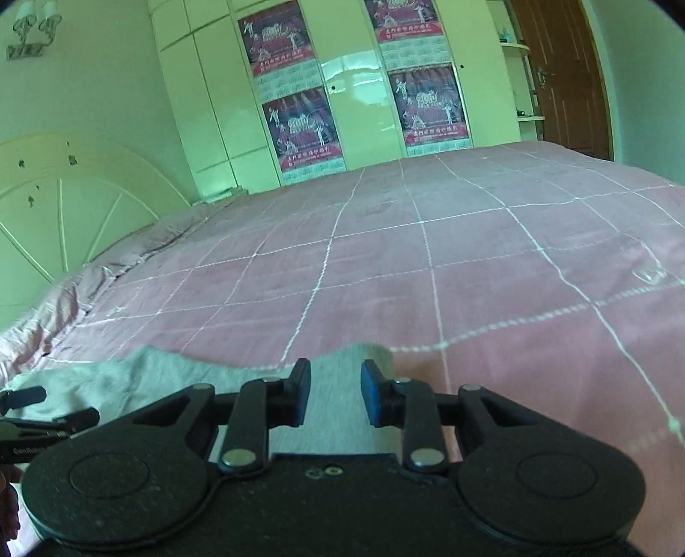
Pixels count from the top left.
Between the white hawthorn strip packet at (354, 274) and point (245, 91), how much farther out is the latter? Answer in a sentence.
I'd need a view that shows the white hawthorn strip packet, and this one doesn't.
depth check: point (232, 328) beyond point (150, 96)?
No.
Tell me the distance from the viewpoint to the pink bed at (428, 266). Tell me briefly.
It's 38.7 cm away.
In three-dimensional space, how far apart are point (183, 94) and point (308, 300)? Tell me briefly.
Approximately 203.1 cm.
